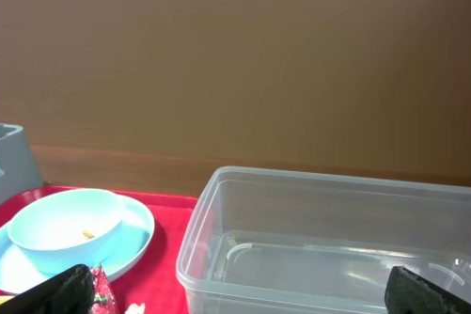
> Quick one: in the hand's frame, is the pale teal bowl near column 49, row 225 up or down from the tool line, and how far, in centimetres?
Down: 16cm
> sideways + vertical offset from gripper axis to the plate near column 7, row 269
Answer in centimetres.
Left: 25cm / down: 17cm
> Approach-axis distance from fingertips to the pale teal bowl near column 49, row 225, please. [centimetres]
25cm
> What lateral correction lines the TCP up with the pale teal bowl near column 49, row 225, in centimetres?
Left: 25cm
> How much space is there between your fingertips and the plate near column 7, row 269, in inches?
14in
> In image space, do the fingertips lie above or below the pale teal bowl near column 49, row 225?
Below
